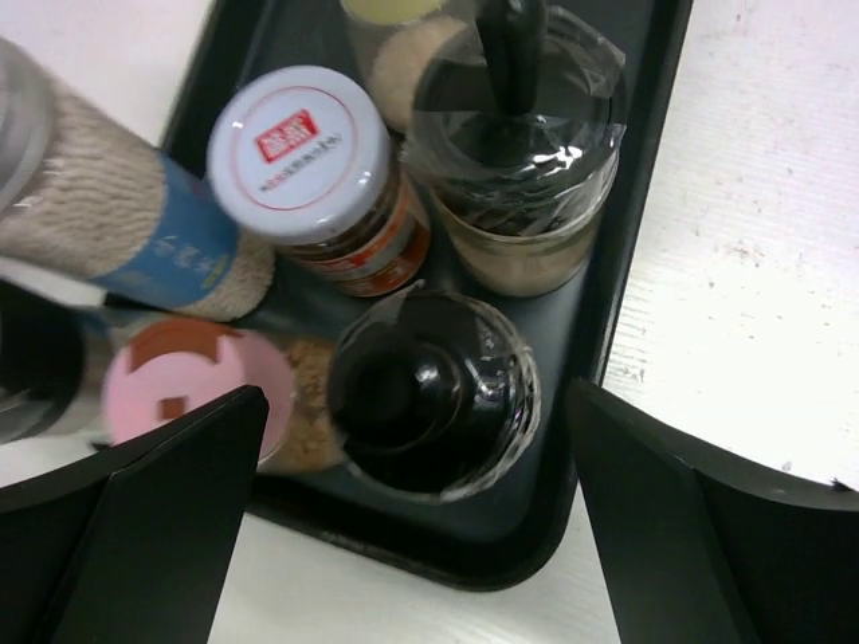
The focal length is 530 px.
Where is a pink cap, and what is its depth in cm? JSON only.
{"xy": [195, 389], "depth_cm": 15.4}
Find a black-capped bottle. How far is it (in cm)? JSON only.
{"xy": [436, 404], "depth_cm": 12.6}
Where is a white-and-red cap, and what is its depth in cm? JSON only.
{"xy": [306, 150], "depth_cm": 17.4}
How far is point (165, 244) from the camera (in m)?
0.195
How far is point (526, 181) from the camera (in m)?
0.143
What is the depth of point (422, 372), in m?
0.125
